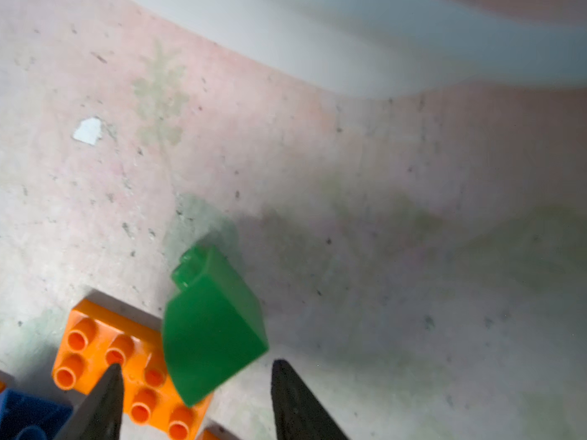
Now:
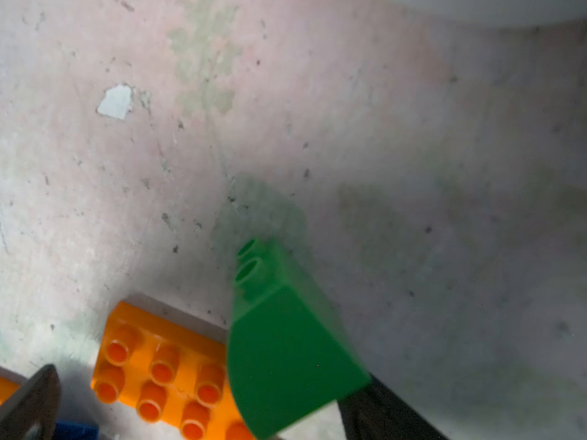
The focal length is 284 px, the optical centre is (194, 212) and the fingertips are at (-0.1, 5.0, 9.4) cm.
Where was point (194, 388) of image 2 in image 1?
[143, 375]
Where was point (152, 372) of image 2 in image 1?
[107, 359]
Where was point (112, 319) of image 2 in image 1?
[74, 313]
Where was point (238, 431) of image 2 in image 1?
[181, 413]
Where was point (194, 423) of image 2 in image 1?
[141, 405]
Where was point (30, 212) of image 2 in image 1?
[8, 218]
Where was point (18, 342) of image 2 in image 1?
out of view
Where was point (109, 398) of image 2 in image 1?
[67, 383]
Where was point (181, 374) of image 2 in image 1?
[132, 362]
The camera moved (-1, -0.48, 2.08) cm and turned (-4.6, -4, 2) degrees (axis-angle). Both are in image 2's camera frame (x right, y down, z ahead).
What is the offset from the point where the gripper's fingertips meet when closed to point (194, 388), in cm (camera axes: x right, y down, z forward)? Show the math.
Same point in image 1: (143, 375)
Lens distortion: small
Without the rotation = (143, 375) rotated by (4.6, 4, -2) degrees = (170, 346)
Shift in y = 346 - 388 = -42 px
Pixels from centre = 346 - 212 = 134 px
Depth = (focal length * move down - pixels from centre * move ahead) / shift = (284 * (-0.48) - 134 * 2.08) / (-42) = (-136.32 - 278.72) / (-42) = -415.04 / (-42) = 9.9 cm
Right of the camera ≈ 0.0 cm
Down from the camera ≈ 5.7 cm
Offset = (right, down, depth) - fingertips = (0.0, 5.7, 9.9) - (-0.1, 5.0, 9.4) = (0.1, 0.7, 0.5) cm
Between the fingers? yes
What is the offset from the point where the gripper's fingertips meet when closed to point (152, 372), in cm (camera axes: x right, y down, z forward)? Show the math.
Same point in image 1: (107, 359)
Lens distortion: small
Without the rotation = (107, 359) rotated by (4.6, 4, -2) degrees = (136, 331)
Shift in y = 331 - 372 = -41 px
Pixels from centre = 331 - 212 = 119 px
Depth = (focal length * move down - pixels from centre * move ahead) / shift = (284 * (-0.48) - 119 * 2.08) / (-41) = (-136.32 - 247.52) / (-41) = -383.84 / (-41) = 9.4 cm
Right of the camera ≈ -1.4 cm
Down from the camera ≈ 4.9 cm
Offset = (right, down, depth) - fingertips = (-1.4, 4.9, 9.4) - (-0.1, 5.0, 9.4) = (-1.3, -0.1, 0.0) cm
Between the fingers? yes
